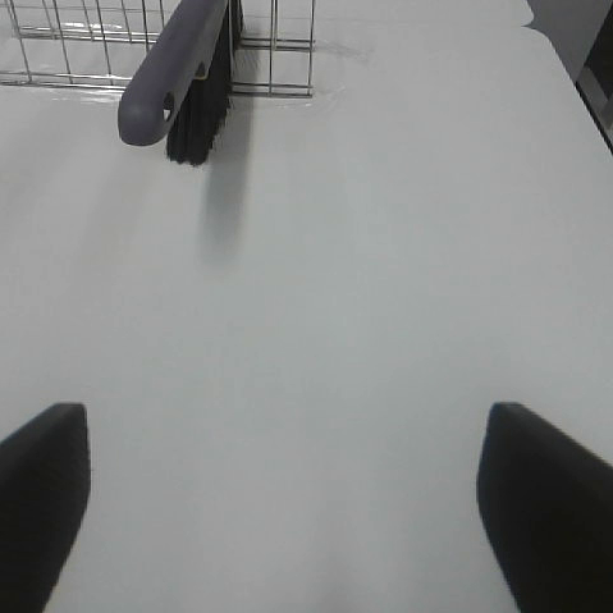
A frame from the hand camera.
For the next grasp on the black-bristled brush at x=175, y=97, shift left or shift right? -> left
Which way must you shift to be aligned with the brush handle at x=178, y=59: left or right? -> left
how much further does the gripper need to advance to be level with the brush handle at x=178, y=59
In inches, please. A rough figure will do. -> 12 inches
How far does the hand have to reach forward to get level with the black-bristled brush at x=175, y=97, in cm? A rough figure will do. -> 29 centimeters
